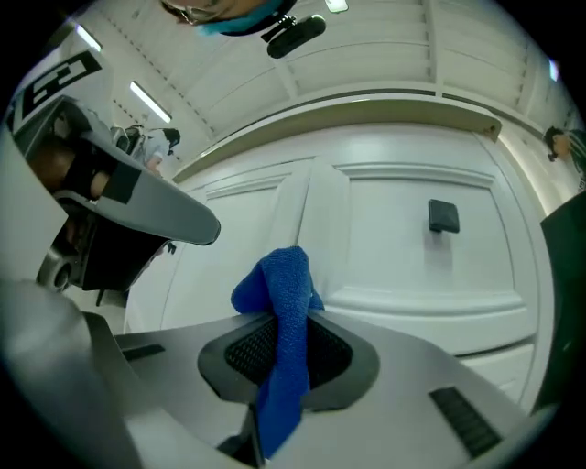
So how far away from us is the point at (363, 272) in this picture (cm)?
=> 10.9 cm.
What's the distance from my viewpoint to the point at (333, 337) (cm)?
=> 6.2 cm.
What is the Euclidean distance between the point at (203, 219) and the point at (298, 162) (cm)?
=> 16.9 cm.
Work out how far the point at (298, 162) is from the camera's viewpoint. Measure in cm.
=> 19.6 cm.
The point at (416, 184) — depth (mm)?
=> 117 mm.
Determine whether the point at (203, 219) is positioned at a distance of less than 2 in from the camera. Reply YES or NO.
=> NO.
